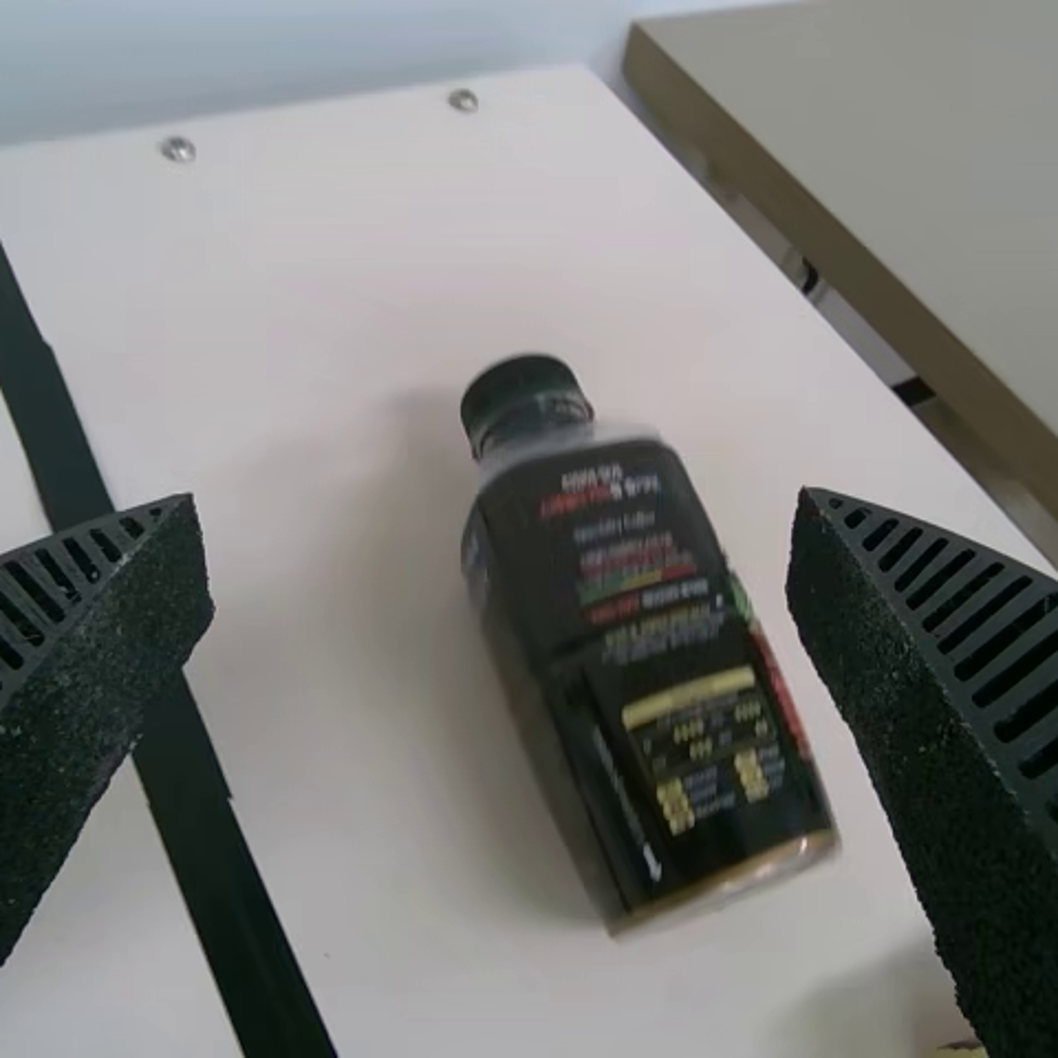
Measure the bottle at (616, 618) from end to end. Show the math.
Physical size ~ 15.8 cm
Endpoints: (512, 358), (727, 896)
Size in the image = sqrt((727 - 512)**2 + (896 - 358)**2) = 579 px
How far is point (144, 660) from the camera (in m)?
0.102
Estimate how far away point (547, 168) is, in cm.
40.2
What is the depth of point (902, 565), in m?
0.095
